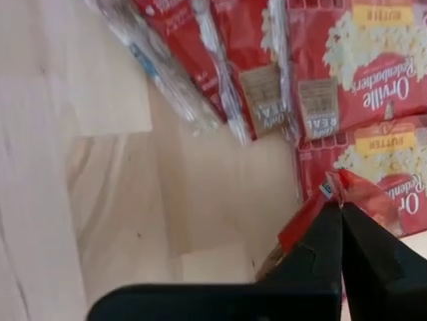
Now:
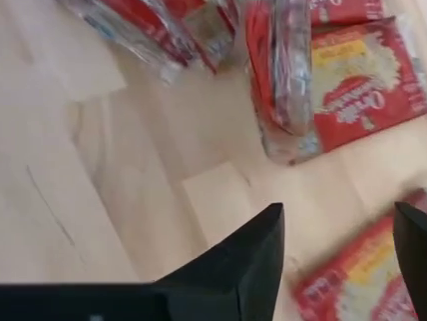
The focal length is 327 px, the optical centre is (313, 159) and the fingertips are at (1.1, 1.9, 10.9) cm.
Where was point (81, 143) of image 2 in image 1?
[76, 189]
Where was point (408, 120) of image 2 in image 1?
out of view
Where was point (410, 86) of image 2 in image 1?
out of view
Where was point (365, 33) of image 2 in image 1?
[419, 126]
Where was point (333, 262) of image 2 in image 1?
out of view
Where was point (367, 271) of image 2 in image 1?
out of view
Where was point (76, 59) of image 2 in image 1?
[102, 85]
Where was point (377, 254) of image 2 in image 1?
out of view
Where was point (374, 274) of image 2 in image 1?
out of view
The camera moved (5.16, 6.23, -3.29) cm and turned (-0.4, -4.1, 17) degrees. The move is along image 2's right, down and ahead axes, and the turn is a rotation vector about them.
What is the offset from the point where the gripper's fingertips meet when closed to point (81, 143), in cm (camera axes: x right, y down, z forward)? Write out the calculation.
Match in image 1: (76, 189)
Lens distortion: small
Corrected for the turn = (76, 189) rotated by (0.4, 4.1, -17) degrees = (127, 247)
Parallax in y = 247 - 143 = 104 px
Pixels from centre = 247 - 159 = 88 px
Depth = (focal length × move down - pixels from centre × move ahead) / parallax = (327 × 6.23 - 88 × (-3.29)) / 104 = (2037.21 - (-289.52)) / 104 = 2326.73 / 104 = 22.4 cm
Right of the camera ≈ -16.1 cm
Down from the camera ≈ -1.1 cm
Offset = (right, down, depth) - fingertips = (-16.1, -1.1, 22.4) - (1.1, 1.9, 10.9) = (-17.2, -3.0, 11.5) cm
Between the fingers? no
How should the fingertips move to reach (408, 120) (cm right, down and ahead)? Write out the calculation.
Match in image 1: out of view, so can't triangulate
Estimated depth ≈ 31.9 cm
Right of the camera = (x - centre x) × depth / focal length = (408 - 313) × 31.9 / 327 = 9.3 cm
Down from the camera = (y - centre y) × depth / focal length = (120 - 159) × 31.9 / 327 = -3.8 cm
Offset = (right, down, depth) - fingertips = (9.3, -3.8, 31.9) - (1.1, 1.9, 10.9) = (8.2, -5.7, 21.0) cm
Between the fingers? no
